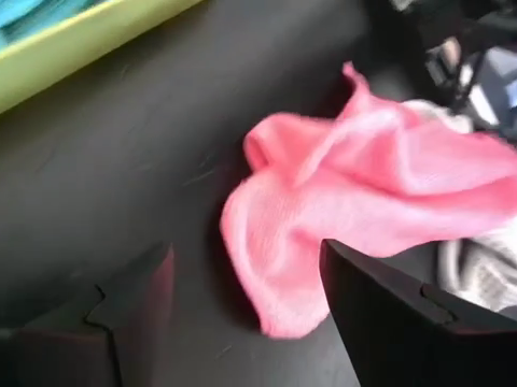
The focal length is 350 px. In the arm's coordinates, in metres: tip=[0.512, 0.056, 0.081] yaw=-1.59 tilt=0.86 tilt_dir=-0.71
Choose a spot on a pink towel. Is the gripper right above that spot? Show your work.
Pink towel: at (365, 204)
Where the gripper would land: (143, 271)
Gap right in the picture ≈ 0.118 m
Gap up in the picture ≈ 0.040 m
Picture right, in the arm's axes = (cos(yaw), sin(yaw)) = (cos(-1.59), sin(-1.59)) = (-0.019, -1.000)
Picture up, in the arm's axes = (-sin(yaw), cos(yaw)) = (1.000, -0.019)
Move = gap right × picture right + gap up × picture up = 0.118 × (-0.019, -1.000) + 0.040 × (1.000, -0.019) = (0.038, -0.119) m
Target = tip + move = (0.512, 0.056) + (0.038, -0.119) = (0.550, -0.063) m
Length of the move = √(0.038² + (-0.119)²) = 0.125 m
Lined up (within 0.02 m)? 0.125 ≥ 0.02, so no
